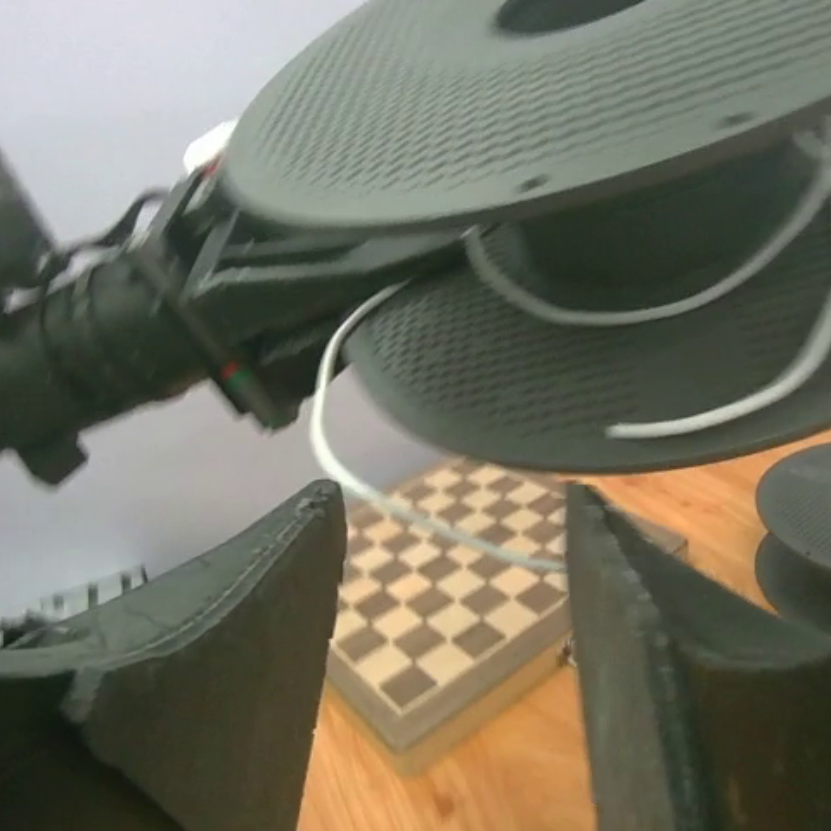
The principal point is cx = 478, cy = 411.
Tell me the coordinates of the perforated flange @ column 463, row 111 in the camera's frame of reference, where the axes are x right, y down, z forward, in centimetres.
(-0.3, -5.7, 14.1)
